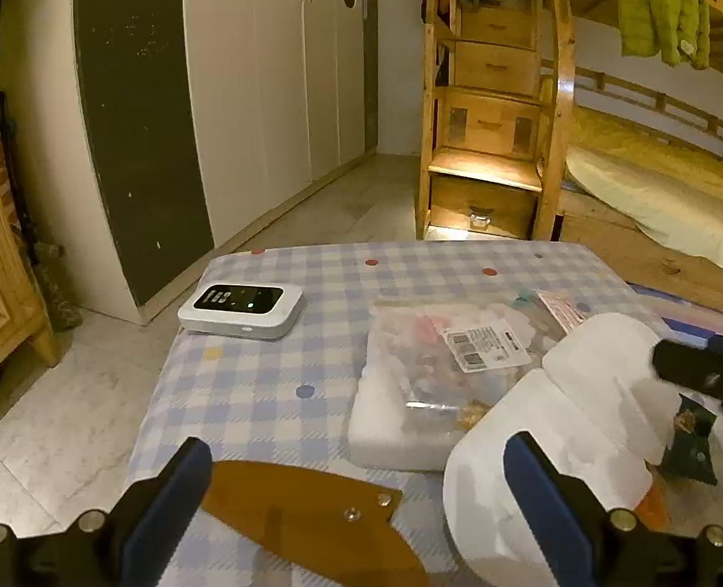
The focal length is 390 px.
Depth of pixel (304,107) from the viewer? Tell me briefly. Judging by eye, pixel (304,107) is 1606 millimeters from the camera.
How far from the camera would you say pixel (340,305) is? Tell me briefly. The z-distance from the camera to pixel (340,305) is 311 millimeters.
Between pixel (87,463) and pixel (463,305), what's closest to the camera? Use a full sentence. Between pixel (463,305) and pixel (87,463), the nearer to the camera turns out to be pixel (463,305).
